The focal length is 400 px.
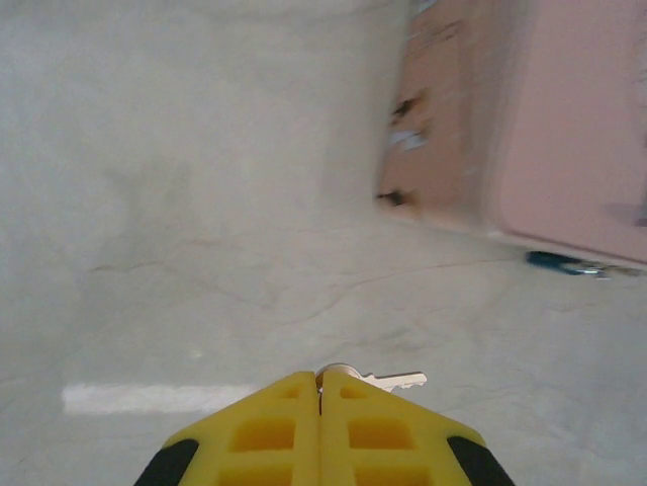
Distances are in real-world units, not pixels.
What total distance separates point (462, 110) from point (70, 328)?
195mm

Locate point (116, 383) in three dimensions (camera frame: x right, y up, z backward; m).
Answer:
(-0.095, -0.065, -0.186)

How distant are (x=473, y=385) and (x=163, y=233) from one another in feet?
0.731

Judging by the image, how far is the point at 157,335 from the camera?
0.190 m

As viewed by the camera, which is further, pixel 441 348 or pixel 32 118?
pixel 441 348

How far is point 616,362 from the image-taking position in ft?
1.075

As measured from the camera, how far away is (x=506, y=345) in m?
0.278

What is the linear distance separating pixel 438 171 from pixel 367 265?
7.4 cm

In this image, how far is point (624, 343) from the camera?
1.076ft

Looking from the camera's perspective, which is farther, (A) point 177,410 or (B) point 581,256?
(A) point 177,410

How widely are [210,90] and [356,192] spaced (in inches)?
3.56

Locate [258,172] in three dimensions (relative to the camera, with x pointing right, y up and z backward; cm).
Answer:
(-3.0, 3.6, -19.8)

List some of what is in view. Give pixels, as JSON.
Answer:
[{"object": "thin silvery key", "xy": [389, 380]}]

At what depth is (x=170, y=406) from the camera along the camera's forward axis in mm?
196

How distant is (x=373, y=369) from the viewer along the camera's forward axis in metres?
0.238

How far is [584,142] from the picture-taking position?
15.9cm

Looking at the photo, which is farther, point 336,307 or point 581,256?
point 336,307

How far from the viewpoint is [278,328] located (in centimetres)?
21.3
